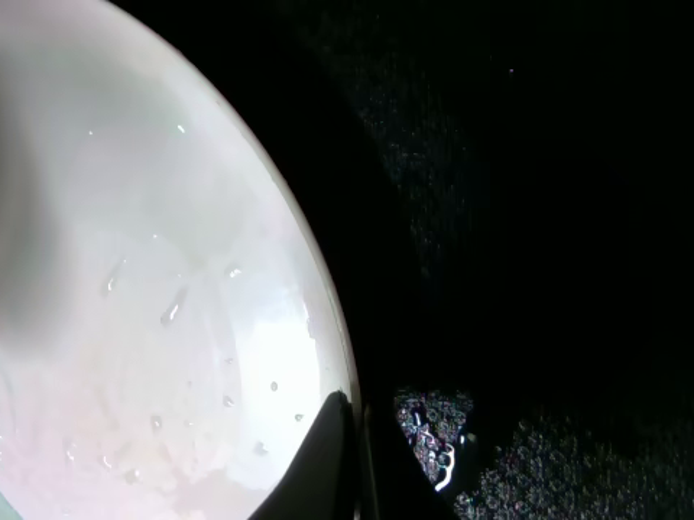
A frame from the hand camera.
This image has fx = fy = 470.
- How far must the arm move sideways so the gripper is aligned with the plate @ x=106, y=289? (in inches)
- 2.4in left
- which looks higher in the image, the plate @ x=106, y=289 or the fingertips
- The plate @ x=106, y=289
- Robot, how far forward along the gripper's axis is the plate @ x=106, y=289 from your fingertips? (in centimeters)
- About 3.3cm
